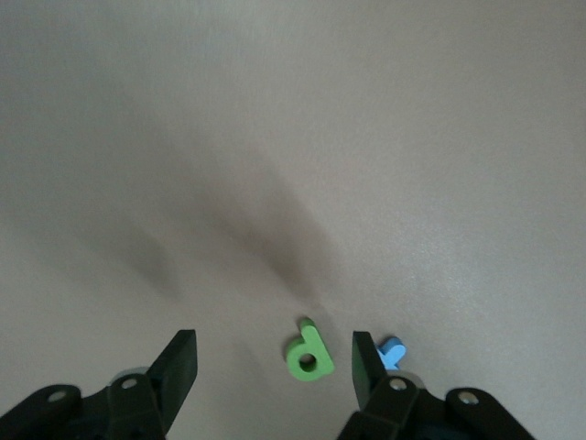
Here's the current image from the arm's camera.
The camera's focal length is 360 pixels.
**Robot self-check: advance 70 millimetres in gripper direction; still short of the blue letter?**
no

